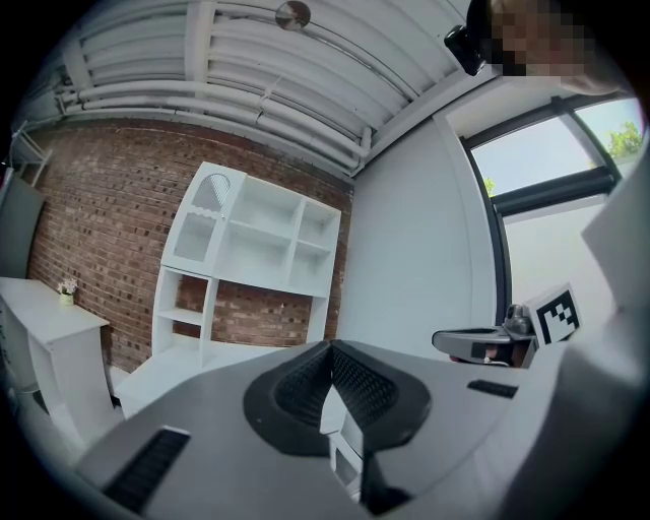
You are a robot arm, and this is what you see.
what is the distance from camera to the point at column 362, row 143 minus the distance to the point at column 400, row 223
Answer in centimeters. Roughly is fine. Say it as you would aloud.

Nineteen centimetres.

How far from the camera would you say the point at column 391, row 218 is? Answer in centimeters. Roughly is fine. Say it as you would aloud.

One hundred ten centimetres.

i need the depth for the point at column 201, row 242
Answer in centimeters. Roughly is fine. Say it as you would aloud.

Sixty-eight centimetres.

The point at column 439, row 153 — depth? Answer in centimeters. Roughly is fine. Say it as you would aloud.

Eighty centimetres.

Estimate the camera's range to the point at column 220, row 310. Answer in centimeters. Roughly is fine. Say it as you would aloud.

Ninety-two centimetres.

